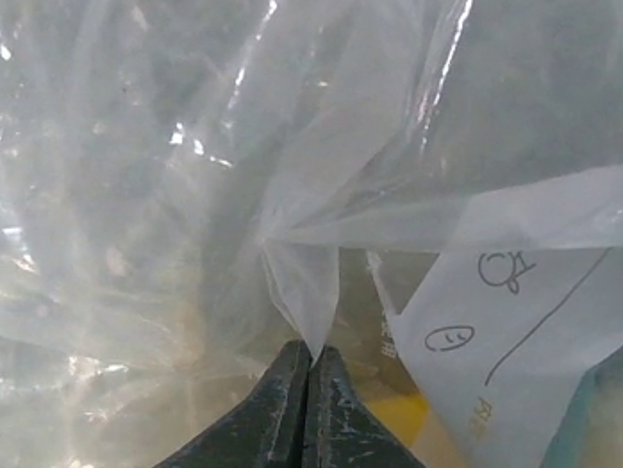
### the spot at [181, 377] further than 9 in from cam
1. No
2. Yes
1. No

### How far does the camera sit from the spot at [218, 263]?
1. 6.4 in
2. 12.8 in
1. 6.4 in

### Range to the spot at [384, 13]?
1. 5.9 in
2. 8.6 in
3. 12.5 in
1. 5.9 in

